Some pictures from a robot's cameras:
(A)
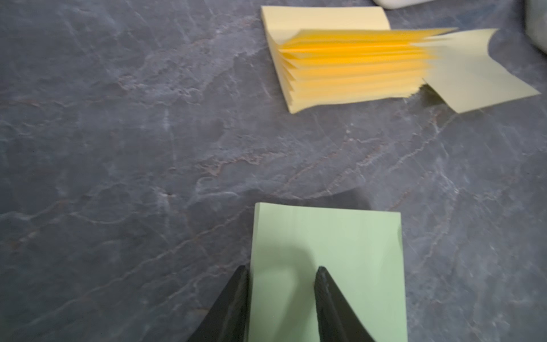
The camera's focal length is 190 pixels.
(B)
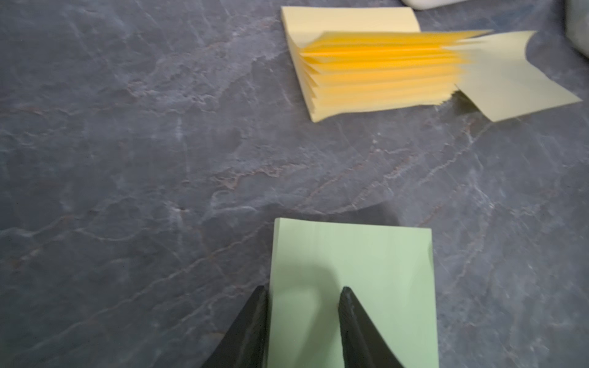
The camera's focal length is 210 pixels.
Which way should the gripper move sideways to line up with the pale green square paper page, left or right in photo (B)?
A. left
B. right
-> B
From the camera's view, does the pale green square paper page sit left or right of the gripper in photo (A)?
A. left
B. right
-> B
